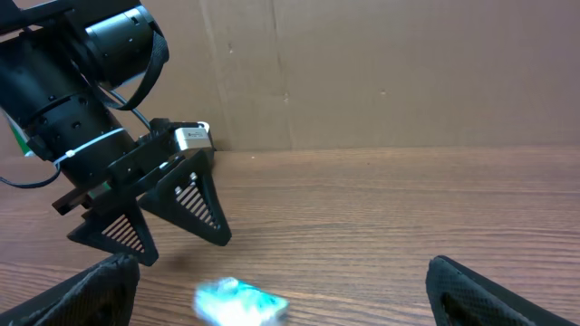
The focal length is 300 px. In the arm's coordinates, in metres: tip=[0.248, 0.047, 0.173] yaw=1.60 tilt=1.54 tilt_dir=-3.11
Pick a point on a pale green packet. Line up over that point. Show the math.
Pale green packet: at (232, 303)
Where the gripper would land: below the picture
Offset right in the picture ≈ -0.072 m
Offset up in the picture ≈ 0.115 m
Picture right, in the arm's axes = (cos(yaw), sin(yaw)) = (cos(1.60), sin(1.60)) = (-0.029, 1.000)
Picture up, in the arm's axes = (-sin(yaw), cos(yaw)) = (-1.000, -0.029)
Move = offset right · picture right + offset up · picture up = -0.072 · (-0.029, 1.000) + 0.115 · (-1.000, -0.029) = (-0.113, -0.075) m
New position = tip + move = (0.248, 0.047) + (-0.113, -0.075) = (0.135, -0.028) m
Distance to move = √((-0.113)² + (-0.075)²) = 0.136 m
Lined up already (within 0.02 m)? 0.136 ≥ 0.02, so no
